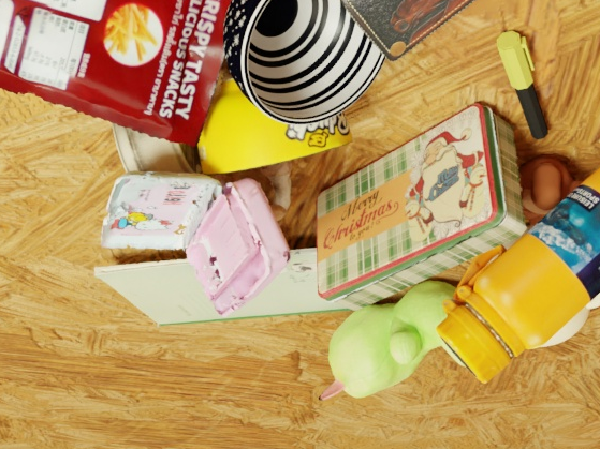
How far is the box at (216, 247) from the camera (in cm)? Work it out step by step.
Opposite edges: (118, 292), (265, 193)
Actual span ≈ 14.1 cm
Span in pixels = √((265 − 118)² + (292 − 193)²) = 177 px
Focal length ≈ 980 px
Depth = focal length × actual span ÷ span in pixels = 980 × 14.1 ÷ 177 = 78.1 cm
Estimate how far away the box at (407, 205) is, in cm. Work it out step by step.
Opposite edges: (316, 250), (517, 163)
Actual span ≈ 18.8 cm
Span in pixels = √((517 − 316)² + (250 − 163)²) = 219 px
Depth = focal length × actual span ÷ span in pixels = 980 × 18.8 ÷ 219 = 84.1 cm
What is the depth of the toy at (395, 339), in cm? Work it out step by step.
Opposite edges: (320, 397), (454, 287)
Actual span ≈ 18.8 cm
Span in pixels = √((454 − 320)² + (397 − 287)²) = 173 px
Depth = focal length × actual span ÷ span in pixels = 980 × 18.8 ÷ 173 = 106.5 cm
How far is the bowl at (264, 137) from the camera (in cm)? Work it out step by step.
Opposite edges: (199, 138), (351, 138)
Actual span ≈ 11.7 cm
Span in pixels = 351 − 199 = 152 px
Depth = focal length × actual span ÷ span in pixels = 980 × 11.7 ÷ 152 = 75.4 cm
